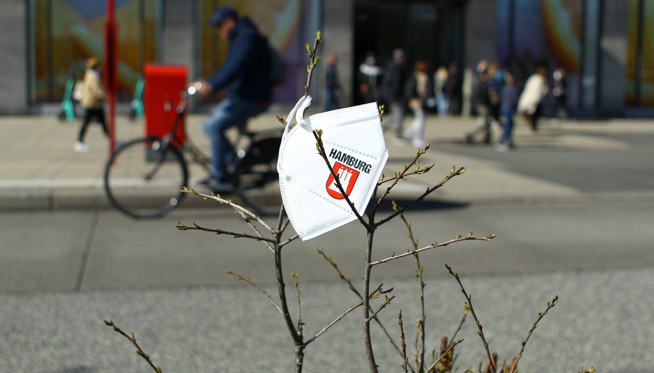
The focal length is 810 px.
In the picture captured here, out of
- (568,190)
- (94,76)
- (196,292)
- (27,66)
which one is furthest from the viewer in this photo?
(27,66)

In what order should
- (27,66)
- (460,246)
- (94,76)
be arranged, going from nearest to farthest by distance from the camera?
(460,246), (94,76), (27,66)

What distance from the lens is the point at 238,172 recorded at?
7434 mm

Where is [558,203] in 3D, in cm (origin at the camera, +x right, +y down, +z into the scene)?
(254, 18, 884)

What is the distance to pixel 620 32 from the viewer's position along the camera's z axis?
933 inches

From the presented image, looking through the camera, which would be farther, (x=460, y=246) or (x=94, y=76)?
(x=94, y=76)

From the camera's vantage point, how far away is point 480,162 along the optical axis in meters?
12.6

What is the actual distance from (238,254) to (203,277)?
745 millimetres

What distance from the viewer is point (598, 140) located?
17031 mm

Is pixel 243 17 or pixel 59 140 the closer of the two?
pixel 243 17

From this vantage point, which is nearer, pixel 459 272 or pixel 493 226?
pixel 459 272

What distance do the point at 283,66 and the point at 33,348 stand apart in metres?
4.26

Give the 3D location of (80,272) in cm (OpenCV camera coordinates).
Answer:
(-168, 58, 549)

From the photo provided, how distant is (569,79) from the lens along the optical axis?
2406cm

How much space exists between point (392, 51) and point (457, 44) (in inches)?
78.0

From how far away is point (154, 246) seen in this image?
20.9 ft

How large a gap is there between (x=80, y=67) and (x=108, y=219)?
14.2 meters

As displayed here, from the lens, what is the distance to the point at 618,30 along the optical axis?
23672mm

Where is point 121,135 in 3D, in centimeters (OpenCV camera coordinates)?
(-420, -104, 1652)

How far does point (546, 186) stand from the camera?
9648 mm

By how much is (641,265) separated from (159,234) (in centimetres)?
385

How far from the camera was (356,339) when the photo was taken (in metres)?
4.09

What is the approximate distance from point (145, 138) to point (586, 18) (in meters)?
19.6
